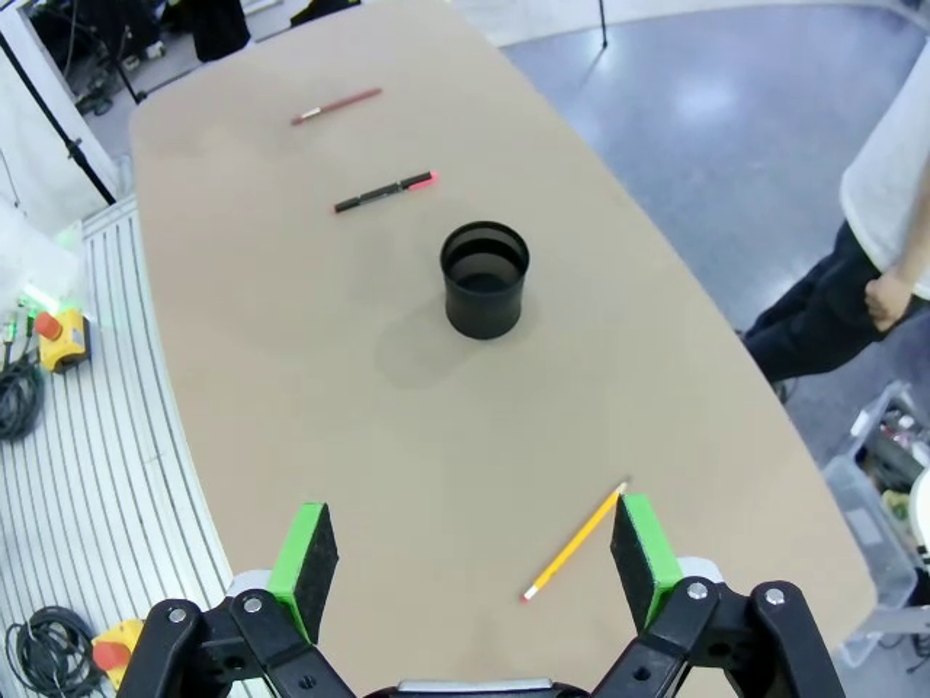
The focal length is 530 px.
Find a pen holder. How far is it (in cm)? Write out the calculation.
Position in the image: (483, 258)
Edges: (471, 338), (490, 221)
Apparent size = sqrt((490 - 471)^2 + (338 - 221)^2) = 119 px
Real size: about 12.1 cm
Distance = focal length * real size / apparent size = 530 * 12.1 / 119 = 53.9 cm
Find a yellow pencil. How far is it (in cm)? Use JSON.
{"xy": [563, 556], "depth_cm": 46.7}
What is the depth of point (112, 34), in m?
1.970
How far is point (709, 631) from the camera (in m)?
0.099
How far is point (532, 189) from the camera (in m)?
0.631
